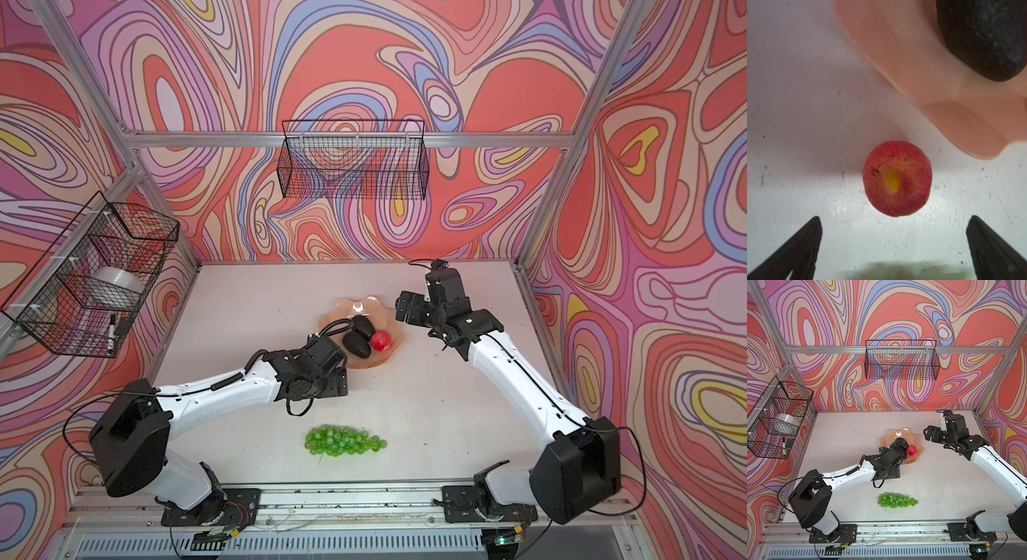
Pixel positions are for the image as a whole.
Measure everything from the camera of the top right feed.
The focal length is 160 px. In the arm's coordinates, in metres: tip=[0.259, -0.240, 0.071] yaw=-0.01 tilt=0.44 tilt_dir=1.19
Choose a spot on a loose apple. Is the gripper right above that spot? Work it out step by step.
Loose apple: at (897, 179)
Spot straight below the gripper: (887, 212)
Error right in the image ≈ 0.008 m
Error up in the image ≈ 0.023 m
Image right, in the arm's axes = (cos(yaw), sin(yaw)) = (cos(-0.01), sin(-0.01)) = (1.000, -0.010)
Image up, in the arm's axes = (-sin(yaw), cos(yaw)) = (0.010, 1.000)
Move = error right × image right + error up × image up = 0.008 × (1.000, -0.010) + 0.023 × (0.010, 1.000) = (0.008, 0.023) m
New position = tip + move = (0.259, -0.240) + (0.008, 0.023) = (0.267, -0.217) m
Length of the move = √(0.008² + 0.023²) = 0.024 m
Lined up (within 0.02 m)? 0.024 ≥ 0.02, so no
